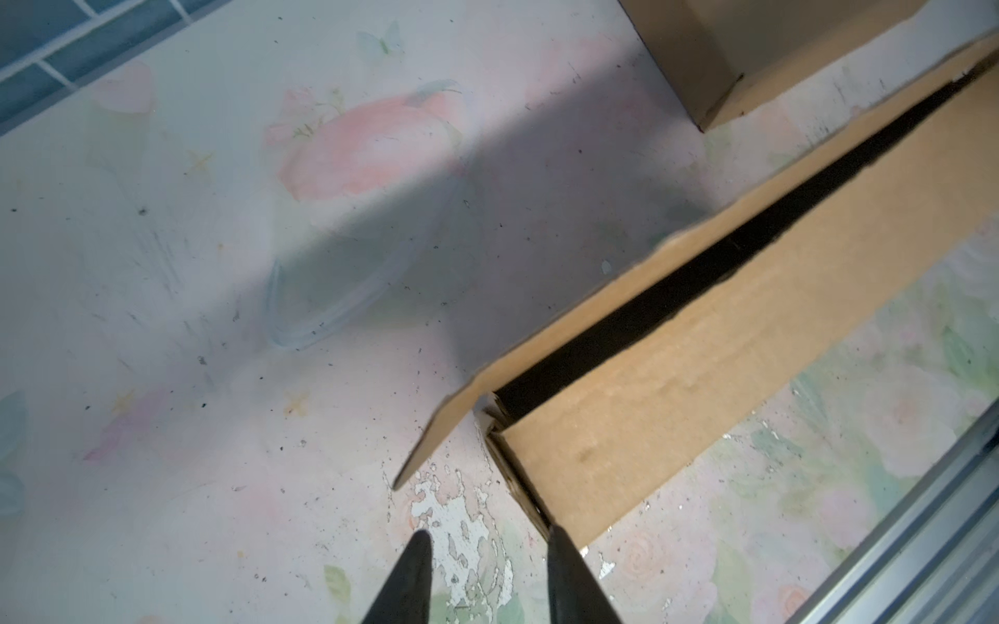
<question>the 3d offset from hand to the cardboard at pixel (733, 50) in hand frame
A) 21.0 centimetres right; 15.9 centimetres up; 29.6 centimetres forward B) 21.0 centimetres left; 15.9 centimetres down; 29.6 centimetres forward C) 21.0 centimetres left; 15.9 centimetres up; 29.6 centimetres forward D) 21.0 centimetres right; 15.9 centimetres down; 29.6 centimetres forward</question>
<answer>A)</answer>
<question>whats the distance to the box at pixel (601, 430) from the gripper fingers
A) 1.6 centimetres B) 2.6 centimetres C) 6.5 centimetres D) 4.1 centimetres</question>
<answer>C)</answer>
